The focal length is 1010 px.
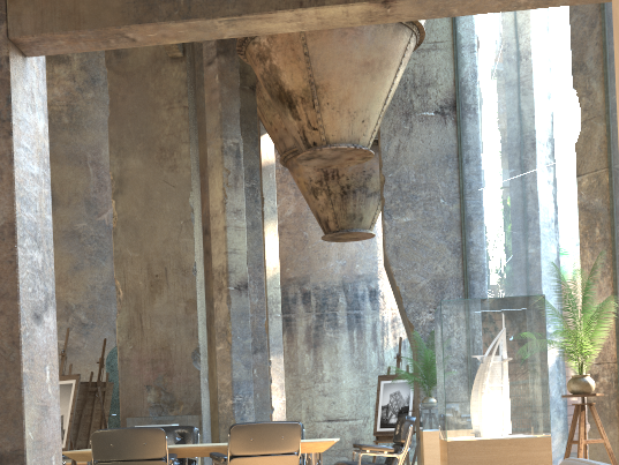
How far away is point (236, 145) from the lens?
12716 mm

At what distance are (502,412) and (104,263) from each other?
54.5 feet

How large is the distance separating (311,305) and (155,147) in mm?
6800

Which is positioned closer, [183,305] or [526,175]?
[183,305]

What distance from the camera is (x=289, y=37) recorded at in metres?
10.6

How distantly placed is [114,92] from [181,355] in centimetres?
358

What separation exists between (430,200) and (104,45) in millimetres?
6634

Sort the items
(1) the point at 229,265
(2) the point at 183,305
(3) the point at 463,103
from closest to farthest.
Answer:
(1) the point at 229,265 < (2) the point at 183,305 < (3) the point at 463,103

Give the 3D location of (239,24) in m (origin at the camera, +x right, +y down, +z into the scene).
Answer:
(-0.44, -1.25, 6.54)

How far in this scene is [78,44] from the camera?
21.9 ft

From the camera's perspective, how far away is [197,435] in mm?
10155

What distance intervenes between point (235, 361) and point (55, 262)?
357 inches

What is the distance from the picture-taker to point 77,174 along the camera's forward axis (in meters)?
20.6

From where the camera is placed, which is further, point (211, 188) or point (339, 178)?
point (339, 178)

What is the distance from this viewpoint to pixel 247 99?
48.2 ft

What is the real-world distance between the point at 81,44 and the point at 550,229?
70.0 ft

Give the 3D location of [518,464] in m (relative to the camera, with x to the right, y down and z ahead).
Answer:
(1.21, 1.33, 5.81)

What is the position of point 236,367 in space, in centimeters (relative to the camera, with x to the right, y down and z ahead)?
(-87, 161, 1213)

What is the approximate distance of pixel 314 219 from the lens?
1986 centimetres

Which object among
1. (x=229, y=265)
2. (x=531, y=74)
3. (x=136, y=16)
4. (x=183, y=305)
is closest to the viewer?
(x=136, y=16)

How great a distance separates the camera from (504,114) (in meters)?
59.4

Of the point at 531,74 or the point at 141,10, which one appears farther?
the point at 531,74

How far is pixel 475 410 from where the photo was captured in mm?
32818
